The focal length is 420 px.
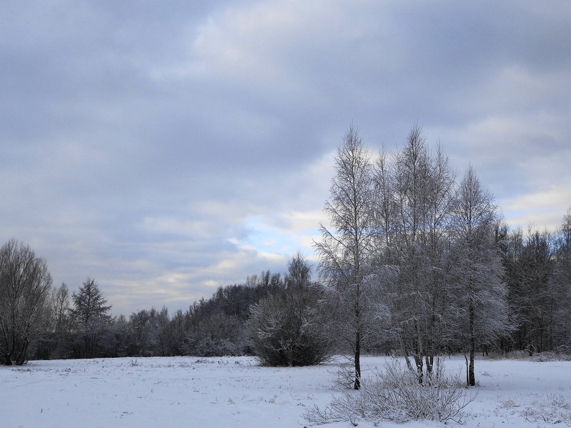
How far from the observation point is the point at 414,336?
63.2ft

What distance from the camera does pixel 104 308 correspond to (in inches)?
2404

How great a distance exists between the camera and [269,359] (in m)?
32.3

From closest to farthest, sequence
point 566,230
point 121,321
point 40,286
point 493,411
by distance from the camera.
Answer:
point 493,411 → point 40,286 → point 566,230 → point 121,321

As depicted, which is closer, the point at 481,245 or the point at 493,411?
the point at 493,411

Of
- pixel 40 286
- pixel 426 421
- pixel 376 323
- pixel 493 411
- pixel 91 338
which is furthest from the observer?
pixel 91 338

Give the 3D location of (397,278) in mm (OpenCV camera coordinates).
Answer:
(5011, 2901, 18771)

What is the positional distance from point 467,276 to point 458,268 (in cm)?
113

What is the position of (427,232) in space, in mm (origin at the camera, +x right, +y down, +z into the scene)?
(6682, 886, 19650)

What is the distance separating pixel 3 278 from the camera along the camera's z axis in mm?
37466

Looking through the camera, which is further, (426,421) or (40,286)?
(40,286)

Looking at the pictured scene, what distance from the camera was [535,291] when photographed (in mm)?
43262

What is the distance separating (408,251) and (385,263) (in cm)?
131

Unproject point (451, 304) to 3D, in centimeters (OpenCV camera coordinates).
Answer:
(779, 427, 1971)

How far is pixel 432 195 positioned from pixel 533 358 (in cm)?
2630

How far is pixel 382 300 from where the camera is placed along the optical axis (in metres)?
17.9

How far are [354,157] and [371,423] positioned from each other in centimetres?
1218

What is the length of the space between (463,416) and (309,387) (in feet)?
33.4

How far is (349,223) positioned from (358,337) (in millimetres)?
4994

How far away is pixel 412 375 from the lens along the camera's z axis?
1018 cm

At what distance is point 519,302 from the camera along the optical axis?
141 ft

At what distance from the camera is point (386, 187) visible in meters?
21.0
